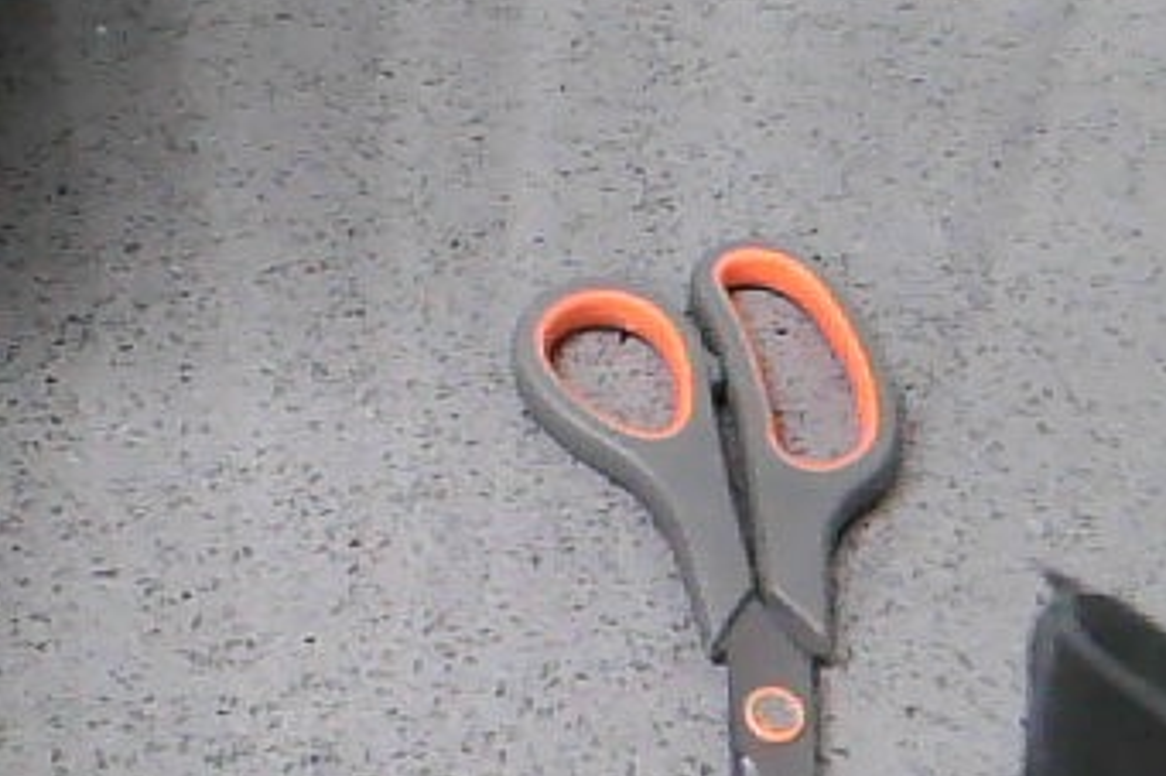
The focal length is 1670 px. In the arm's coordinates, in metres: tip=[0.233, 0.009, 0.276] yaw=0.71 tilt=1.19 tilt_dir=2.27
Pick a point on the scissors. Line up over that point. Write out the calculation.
Scissors: at (736, 480)
Going straight down, the gripper lands: below the image
Offset right in the image ≈ 0.052 m
Offset up in the image ≈ 0.153 m
Image right, in the arm's axes = (cos(yaw), sin(yaw)) = (cos(0.71), sin(0.71)) = (0.758, 0.652)
Image up, in the arm's axes = (-sin(yaw), cos(yaw)) = (-0.652, 0.758)
Move = offset right * image right + offset up * image up = 0.052 * (0.758, 0.652) + 0.153 * (-0.652, 0.758) = (-0.060, 0.150) m
Goal = tip + move = (0.233, 0.009) + (-0.060, 0.150) = (0.173, 0.159) m
Distance to move = sqrt((-0.060)^2 + 0.150^2) = 0.162 m
Lined up to begin with (within 0.02 m)? 0.162 >= 0.02, so no
